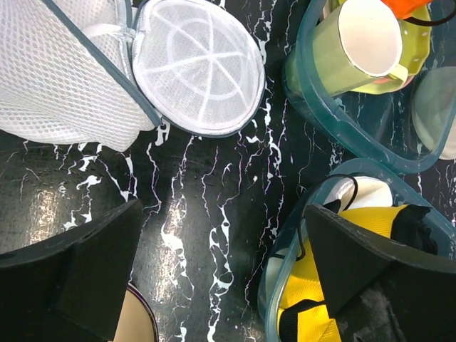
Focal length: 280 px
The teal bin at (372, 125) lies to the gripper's right.
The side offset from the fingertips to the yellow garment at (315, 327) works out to 94 mm right.
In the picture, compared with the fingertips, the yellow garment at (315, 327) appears lower.
